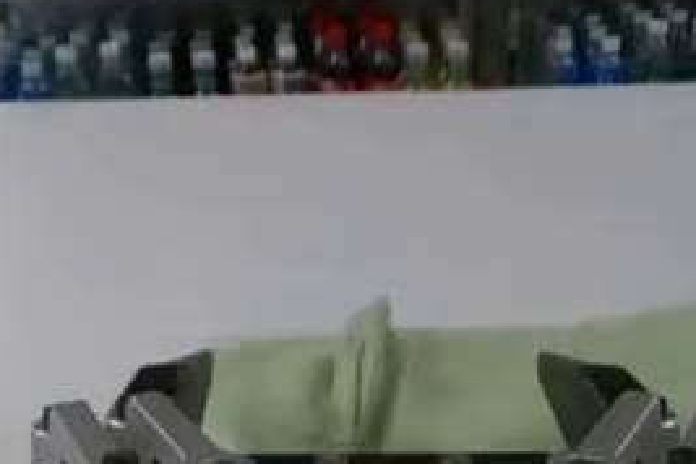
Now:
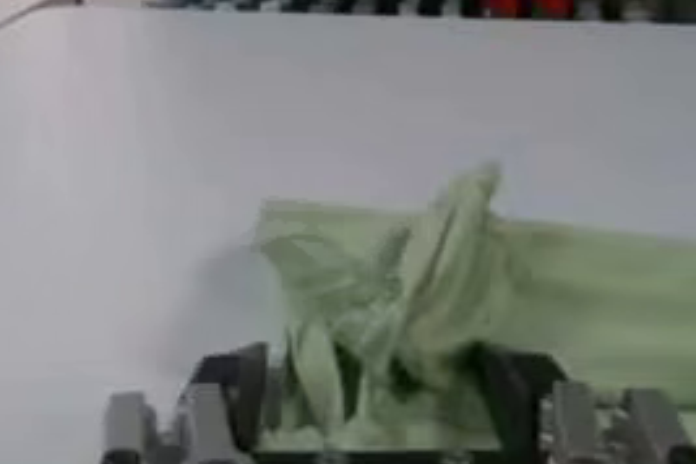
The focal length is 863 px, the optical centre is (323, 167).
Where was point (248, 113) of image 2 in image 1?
[136, 216]
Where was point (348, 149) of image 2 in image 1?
[229, 246]
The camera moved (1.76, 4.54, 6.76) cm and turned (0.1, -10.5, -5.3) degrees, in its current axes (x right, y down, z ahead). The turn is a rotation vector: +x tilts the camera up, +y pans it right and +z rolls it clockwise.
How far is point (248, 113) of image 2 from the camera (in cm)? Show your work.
In image 1: (136, 216)
Lens distortion: small
With the camera's turn undone = (136, 216) rotated by (-0.1, 10.5, 5.3) degrees = (293, 207)
Shift in y = 207 − 113 = 94 px
Pixels from centre = 207 − 167 = 40 px
Depth = (focal length × move down − pixels from centre × move ahead) / shift = (863 × 4.54 − 40 × 6.76) / 94 = (3918.02 − 270.4) / 94 = 3647.62 / 94 = 38.8 cm
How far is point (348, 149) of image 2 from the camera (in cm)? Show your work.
In image 1: (229, 246)
Lens distortion: small
With the camera's turn undone = (229, 246) rotated by (-0.1, 10.5, 5.3) degrees = (380, 246)
Shift in y = 246 − 149 = 97 px
Pixels from centre = 246 − 167 = 79 px
Depth = (focal length × move down − pixels from centre × move ahead) / shift = (863 × 4.54 − 79 × 6.76) / 97 = (3918.02 − 534.04) / 97 = 3383.98 / 97 = 34.9 cm
